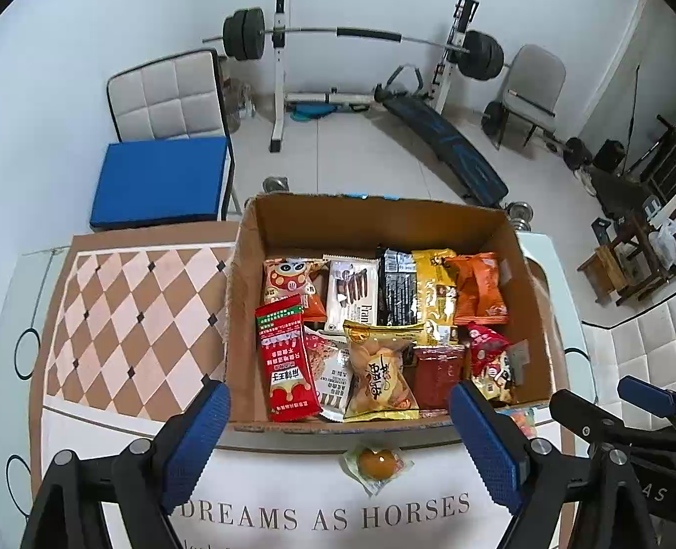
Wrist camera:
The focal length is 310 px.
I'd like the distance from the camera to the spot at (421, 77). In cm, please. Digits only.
173.5

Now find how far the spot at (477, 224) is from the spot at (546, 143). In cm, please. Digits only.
273.6

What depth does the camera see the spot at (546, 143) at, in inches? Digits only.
84.7

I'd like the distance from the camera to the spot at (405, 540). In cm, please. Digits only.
25.1

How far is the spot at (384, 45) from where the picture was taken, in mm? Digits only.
1543

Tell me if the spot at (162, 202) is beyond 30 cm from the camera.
yes

